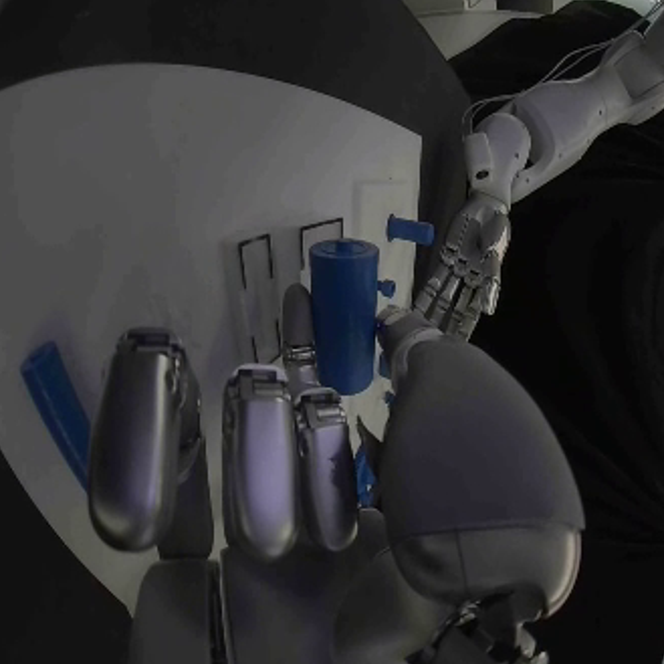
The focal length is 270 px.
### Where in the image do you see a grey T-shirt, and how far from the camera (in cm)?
There isn't a grey T-shirt in this view.

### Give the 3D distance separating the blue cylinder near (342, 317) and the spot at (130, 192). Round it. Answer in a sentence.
The spot at (130, 192) lies at a distance from the blue cylinder near (342, 317) of about 10 cm.

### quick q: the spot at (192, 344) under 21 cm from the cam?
Yes.

